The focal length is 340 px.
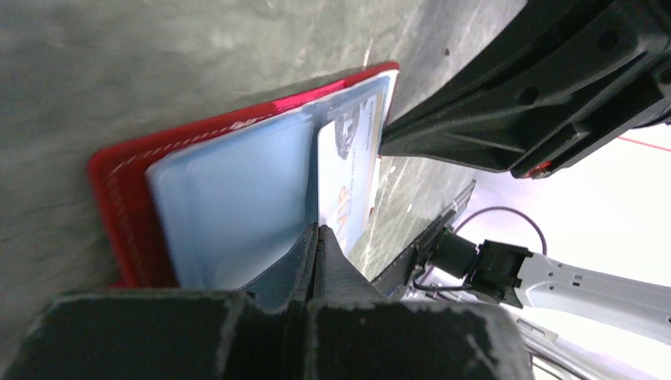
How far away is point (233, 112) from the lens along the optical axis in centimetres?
10.9

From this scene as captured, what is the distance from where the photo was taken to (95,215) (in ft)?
0.280

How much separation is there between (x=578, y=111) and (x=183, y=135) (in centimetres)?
16.5

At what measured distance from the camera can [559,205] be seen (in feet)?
2.274

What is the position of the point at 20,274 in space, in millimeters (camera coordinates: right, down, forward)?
(-72, 19, 77)

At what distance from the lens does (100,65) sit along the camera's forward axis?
73 millimetres

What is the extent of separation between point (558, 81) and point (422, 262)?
1.292ft

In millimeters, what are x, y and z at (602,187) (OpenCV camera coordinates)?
(510, -9, 643)

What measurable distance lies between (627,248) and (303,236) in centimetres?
77.4

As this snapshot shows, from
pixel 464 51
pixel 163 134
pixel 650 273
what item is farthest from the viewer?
pixel 650 273

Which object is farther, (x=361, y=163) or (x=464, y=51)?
(x=464, y=51)

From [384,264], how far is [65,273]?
0.311 metres

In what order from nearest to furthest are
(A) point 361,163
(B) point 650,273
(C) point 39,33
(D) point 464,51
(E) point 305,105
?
(C) point 39,33 → (E) point 305,105 → (A) point 361,163 → (D) point 464,51 → (B) point 650,273

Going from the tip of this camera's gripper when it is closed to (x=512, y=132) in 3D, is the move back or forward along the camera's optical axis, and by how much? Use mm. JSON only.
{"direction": "forward", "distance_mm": 37}

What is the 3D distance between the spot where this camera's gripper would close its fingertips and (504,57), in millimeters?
119

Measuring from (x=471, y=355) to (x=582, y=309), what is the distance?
0.489 m

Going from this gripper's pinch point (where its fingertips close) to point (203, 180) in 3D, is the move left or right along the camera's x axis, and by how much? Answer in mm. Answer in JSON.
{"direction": "left", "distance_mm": 33}

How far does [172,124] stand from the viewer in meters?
0.093

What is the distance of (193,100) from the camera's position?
9.5 centimetres

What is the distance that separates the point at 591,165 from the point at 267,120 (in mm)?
737

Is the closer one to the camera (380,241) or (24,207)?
(24,207)

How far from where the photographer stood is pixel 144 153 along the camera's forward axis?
0.087 m

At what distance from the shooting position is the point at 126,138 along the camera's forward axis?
0.275 feet

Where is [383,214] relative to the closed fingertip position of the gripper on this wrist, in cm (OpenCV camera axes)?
(4.7, 0.2, 14.1)

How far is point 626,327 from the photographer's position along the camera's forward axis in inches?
14.92

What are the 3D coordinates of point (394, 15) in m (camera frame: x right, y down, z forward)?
(0.030, -0.087, 0.168)

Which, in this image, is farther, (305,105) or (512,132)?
(512,132)
